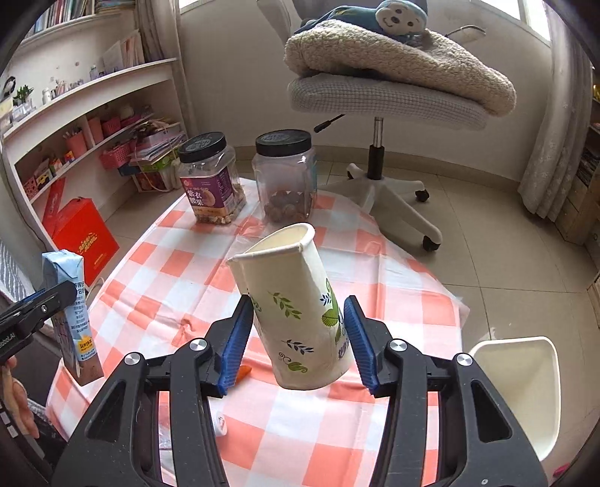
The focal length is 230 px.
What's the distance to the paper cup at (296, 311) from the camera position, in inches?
4.1 in
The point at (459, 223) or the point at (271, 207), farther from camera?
the point at (459, 223)
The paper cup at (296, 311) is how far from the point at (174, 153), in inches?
51.7 in
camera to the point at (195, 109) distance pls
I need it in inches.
43.4 in
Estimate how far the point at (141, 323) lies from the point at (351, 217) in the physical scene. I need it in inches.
16.5 in
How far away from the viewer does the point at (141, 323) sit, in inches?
11.4 in
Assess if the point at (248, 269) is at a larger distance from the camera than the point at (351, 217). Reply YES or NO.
NO
